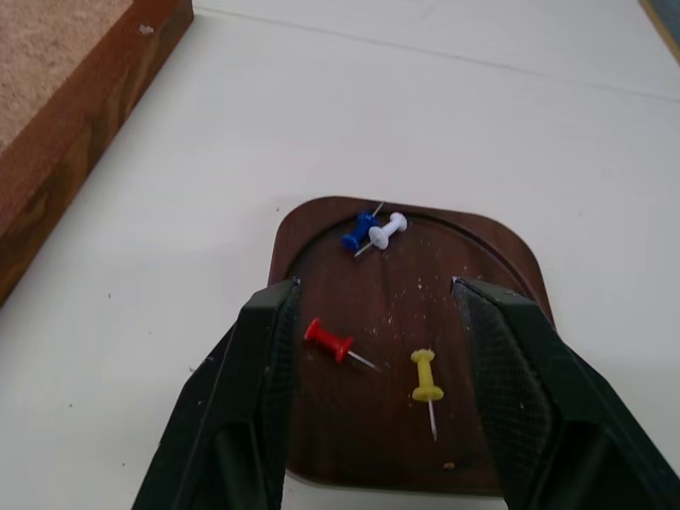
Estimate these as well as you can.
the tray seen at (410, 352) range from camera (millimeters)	129
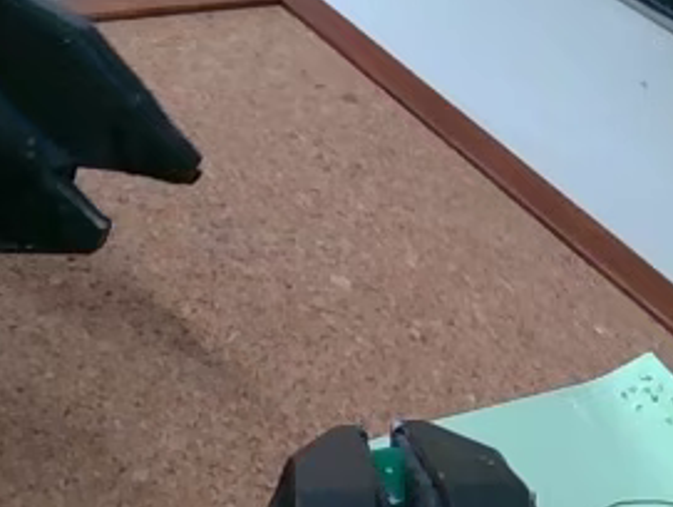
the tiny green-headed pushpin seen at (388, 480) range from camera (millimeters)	85
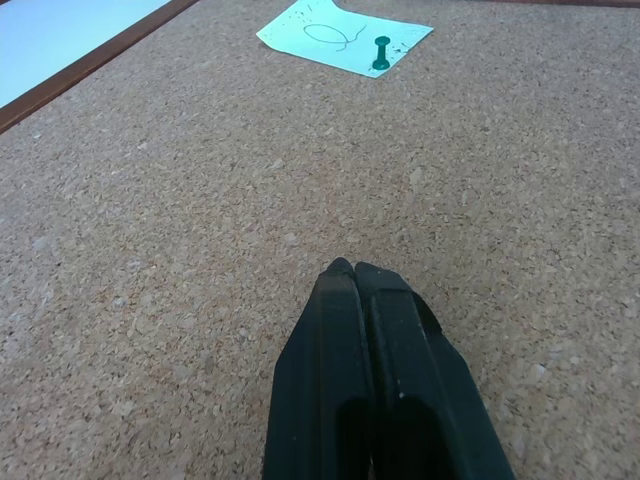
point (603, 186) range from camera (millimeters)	120
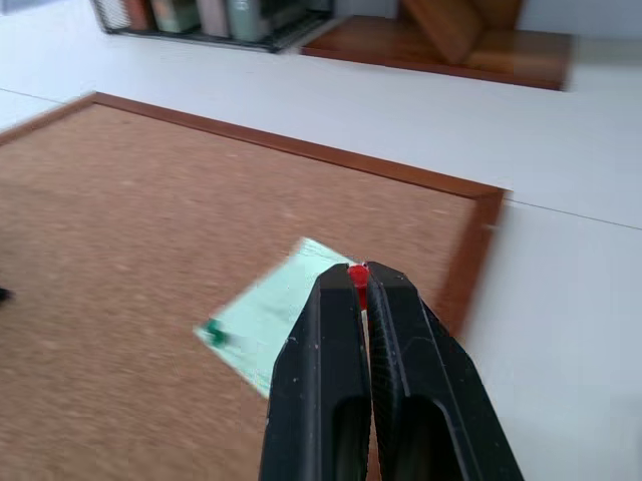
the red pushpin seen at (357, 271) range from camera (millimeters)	93
